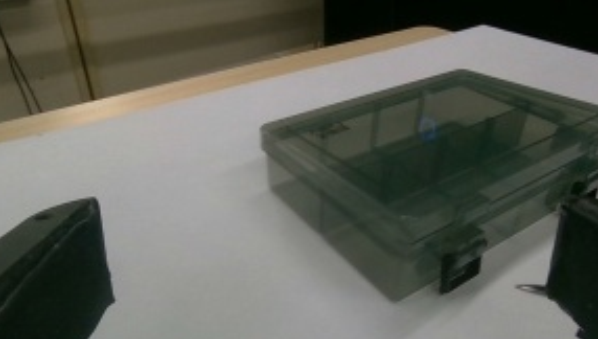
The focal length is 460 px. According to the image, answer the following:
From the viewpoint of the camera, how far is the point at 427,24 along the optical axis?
1.382m

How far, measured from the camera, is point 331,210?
0.253m

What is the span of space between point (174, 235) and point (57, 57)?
1353mm

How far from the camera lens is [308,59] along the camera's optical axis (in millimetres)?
617

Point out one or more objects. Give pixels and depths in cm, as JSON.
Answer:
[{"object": "compartment box", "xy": [444, 168], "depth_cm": 31.7}, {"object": "latch", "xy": [463, 266], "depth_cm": 23.8}]

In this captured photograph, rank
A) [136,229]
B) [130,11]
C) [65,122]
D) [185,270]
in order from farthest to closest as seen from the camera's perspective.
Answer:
[130,11]
[65,122]
[136,229]
[185,270]

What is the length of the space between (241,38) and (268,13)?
155mm

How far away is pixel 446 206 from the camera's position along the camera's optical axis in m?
0.218

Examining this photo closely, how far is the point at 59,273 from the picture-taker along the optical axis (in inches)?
2.84

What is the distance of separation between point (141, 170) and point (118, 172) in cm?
1.7

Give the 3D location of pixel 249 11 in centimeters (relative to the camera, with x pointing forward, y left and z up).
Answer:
(177.8, 19.2, 61.4)

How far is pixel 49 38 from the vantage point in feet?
4.422

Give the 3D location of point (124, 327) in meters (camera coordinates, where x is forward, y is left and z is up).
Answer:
(0.218, 0.086, -0.078)

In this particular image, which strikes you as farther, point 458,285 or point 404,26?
point 404,26

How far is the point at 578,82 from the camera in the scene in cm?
49.4

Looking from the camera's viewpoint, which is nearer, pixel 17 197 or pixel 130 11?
pixel 17 197

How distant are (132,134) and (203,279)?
184 millimetres

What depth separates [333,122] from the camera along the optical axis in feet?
1.088
